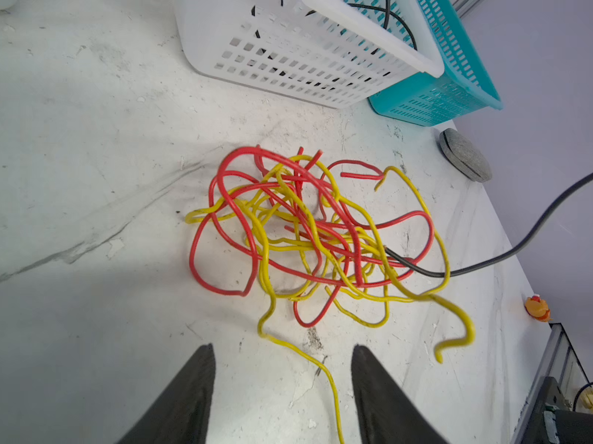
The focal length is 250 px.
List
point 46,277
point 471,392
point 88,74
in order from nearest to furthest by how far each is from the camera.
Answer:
point 46,277, point 88,74, point 471,392

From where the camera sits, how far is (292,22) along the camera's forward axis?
0.158 meters

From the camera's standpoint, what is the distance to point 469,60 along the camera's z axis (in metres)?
0.454

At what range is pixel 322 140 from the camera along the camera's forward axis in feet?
0.900

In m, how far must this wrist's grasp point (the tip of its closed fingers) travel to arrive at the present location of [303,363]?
0.090

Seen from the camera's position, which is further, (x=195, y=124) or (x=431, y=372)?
(x=431, y=372)

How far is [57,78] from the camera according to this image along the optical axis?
0.458 ft

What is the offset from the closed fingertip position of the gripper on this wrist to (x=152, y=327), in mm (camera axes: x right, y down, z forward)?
(-71, 2, 35)

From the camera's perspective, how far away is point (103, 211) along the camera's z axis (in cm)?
13.3

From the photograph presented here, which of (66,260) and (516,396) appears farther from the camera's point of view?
(516,396)

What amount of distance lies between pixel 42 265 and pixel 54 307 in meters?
0.019

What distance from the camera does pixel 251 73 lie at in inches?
8.12

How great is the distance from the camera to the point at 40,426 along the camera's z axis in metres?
0.097

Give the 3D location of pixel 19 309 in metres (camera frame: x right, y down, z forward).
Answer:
(-0.119, 0.035, 0.103)

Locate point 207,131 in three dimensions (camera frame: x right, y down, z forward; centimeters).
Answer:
(-6.9, -6.5, 18.9)

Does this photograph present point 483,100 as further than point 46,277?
Yes

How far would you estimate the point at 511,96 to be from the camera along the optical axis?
59.8 centimetres

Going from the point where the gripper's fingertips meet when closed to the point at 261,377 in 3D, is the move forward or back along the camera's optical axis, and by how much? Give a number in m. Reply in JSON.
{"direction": "forward", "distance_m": 0.060}

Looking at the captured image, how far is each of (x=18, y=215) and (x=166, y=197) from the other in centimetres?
6.6

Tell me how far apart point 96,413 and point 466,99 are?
0.476 metres

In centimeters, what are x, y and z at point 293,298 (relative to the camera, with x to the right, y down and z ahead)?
(-0.3, 5.3, 18.5)

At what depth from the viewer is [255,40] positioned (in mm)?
169

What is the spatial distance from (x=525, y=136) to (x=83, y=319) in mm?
808

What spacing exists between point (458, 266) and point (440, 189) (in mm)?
126

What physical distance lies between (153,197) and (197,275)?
2.08 inches

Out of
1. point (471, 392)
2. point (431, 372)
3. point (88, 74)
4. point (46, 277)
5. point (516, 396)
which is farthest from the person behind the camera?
point (516, 396)

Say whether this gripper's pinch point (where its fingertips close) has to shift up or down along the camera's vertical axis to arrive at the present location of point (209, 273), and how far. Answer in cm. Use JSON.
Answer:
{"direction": "up", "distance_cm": 1.9}
